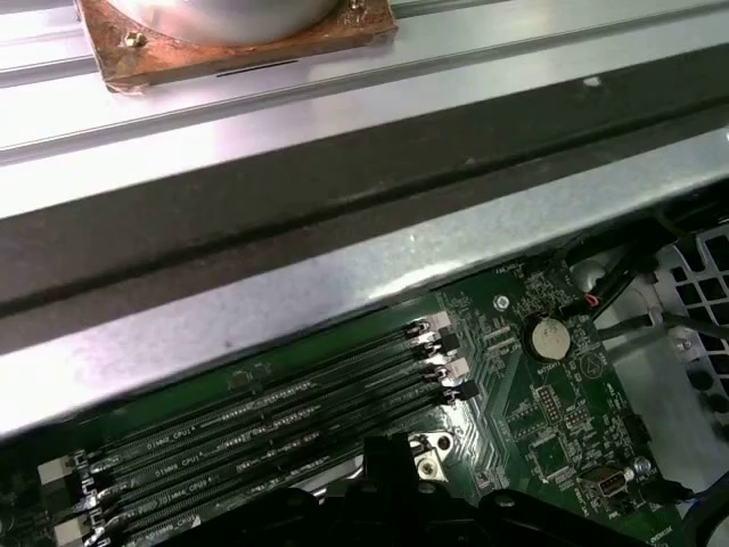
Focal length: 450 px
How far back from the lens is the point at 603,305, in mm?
It's about 237 mm away.
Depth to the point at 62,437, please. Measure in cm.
Estimated at 16 cm.
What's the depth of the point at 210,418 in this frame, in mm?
I'd estimate 176 mm.
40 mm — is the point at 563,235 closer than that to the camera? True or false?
false
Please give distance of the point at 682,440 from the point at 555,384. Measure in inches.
3 in
